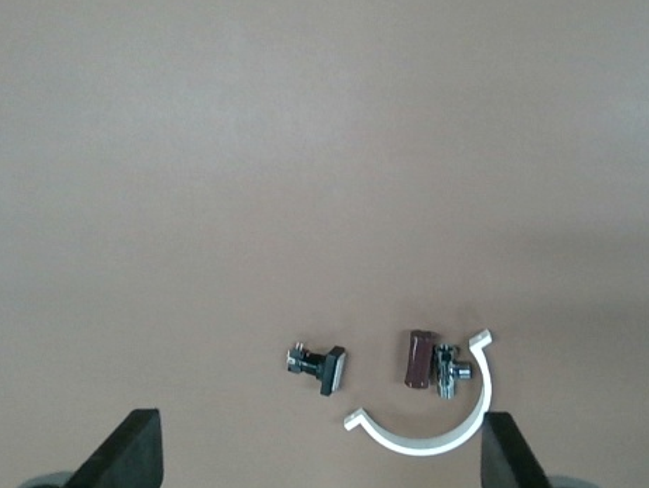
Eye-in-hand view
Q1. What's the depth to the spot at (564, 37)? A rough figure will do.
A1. roughly 554 millimetres

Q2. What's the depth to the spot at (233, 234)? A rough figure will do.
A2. roughly 641 millimetres

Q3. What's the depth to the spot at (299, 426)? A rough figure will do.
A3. roughly 665 millimetres

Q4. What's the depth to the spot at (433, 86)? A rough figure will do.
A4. roughly 582 millimetres

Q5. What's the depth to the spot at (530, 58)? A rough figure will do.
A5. roughly 562 millimetres

